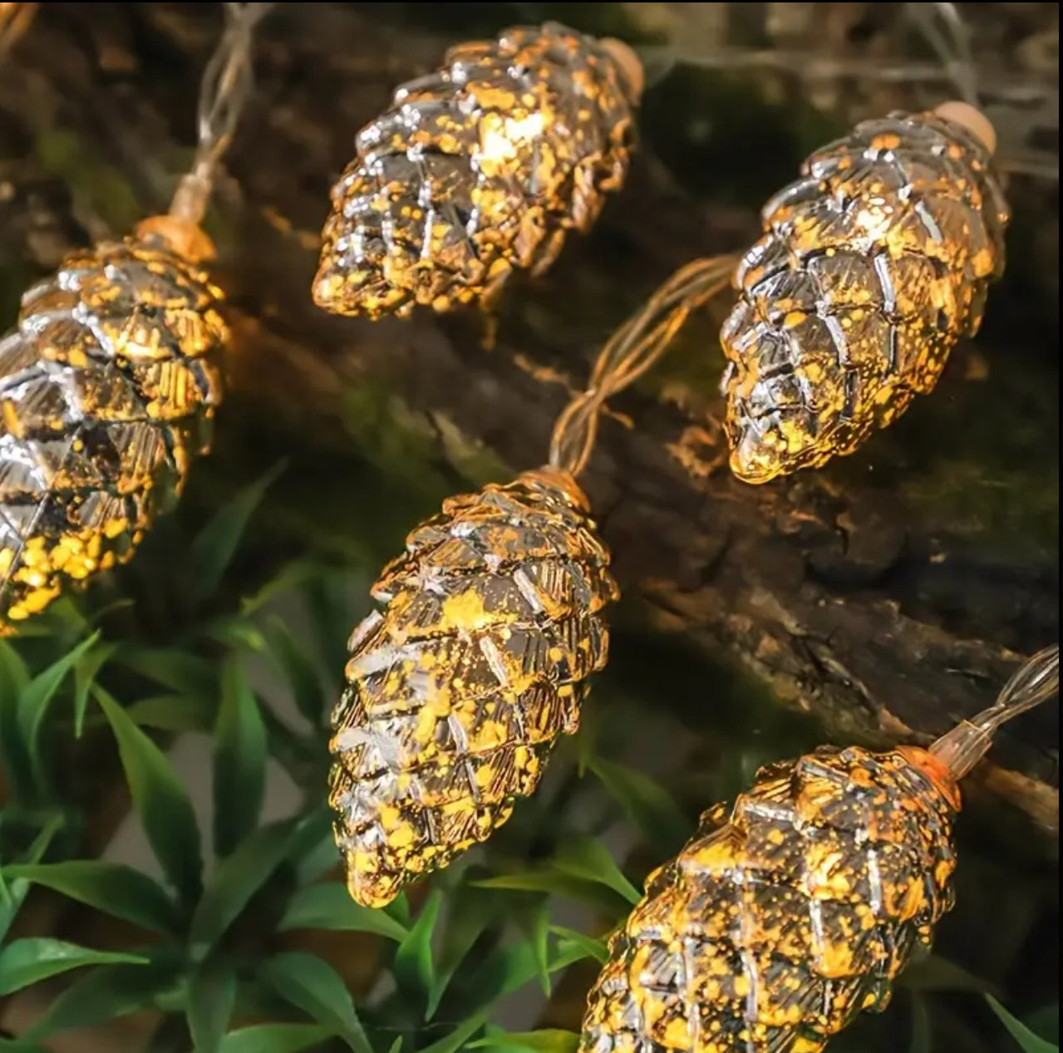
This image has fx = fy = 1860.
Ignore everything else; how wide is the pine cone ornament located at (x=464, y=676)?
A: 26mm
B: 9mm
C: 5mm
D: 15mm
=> A
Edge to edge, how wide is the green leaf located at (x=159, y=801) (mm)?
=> 6mm
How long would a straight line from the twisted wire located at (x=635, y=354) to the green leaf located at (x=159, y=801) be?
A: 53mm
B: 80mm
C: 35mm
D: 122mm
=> B
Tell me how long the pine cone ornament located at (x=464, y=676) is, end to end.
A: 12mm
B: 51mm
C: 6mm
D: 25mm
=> B
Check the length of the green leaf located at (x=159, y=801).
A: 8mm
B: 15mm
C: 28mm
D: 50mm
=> C
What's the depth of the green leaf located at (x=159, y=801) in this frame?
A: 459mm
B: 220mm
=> B
